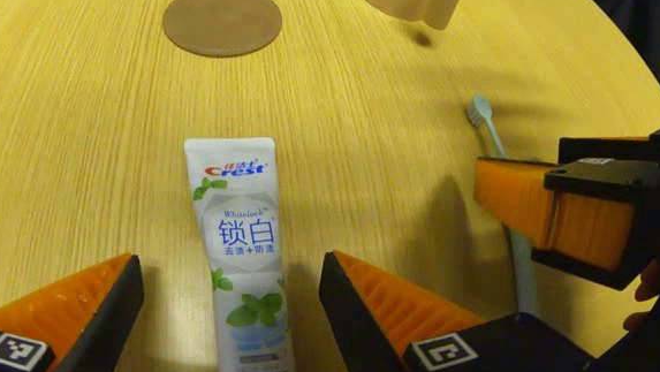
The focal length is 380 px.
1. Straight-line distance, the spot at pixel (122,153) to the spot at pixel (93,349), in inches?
approx 4.9 inches
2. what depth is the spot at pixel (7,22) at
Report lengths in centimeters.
The camera is 17.9 centimeters from the spot at pixel (7,22).
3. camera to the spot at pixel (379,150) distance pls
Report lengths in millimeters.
It's roughly 210 millimeters from the lens.
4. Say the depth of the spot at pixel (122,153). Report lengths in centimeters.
That's 17.0 centimeters.
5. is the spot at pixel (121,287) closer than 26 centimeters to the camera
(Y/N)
Y
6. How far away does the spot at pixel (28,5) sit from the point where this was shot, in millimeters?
Looks like 191 millimeters.
